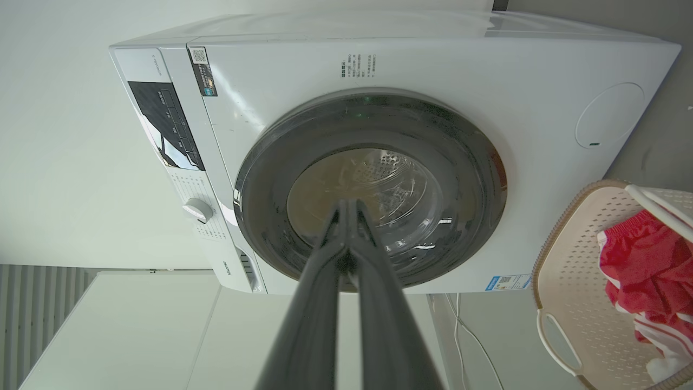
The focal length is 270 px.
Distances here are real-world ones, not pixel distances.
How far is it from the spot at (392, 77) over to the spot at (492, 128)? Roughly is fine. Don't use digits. Eighteen centimetres.
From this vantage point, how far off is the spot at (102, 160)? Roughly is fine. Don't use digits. One hundred eight centimetres.
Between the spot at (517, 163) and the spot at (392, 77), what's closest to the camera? The spot at (392, 77).
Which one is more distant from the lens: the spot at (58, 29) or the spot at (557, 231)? The spot at (58, 29).
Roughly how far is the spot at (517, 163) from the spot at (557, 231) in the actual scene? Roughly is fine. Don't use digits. Fourteen centimetres.
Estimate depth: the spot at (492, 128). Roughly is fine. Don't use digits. Forty-two centimetres.
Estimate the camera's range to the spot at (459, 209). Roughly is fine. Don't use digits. Fifty centimetres.
